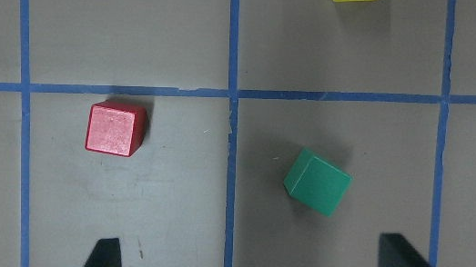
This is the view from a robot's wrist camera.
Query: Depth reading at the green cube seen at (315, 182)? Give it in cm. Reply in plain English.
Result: About 44.3 cm.
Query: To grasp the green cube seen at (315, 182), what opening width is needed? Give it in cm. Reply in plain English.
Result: 6.2 cm or so.
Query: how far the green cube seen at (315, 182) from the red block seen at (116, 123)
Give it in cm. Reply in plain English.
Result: Estimated: 21.5 cm.
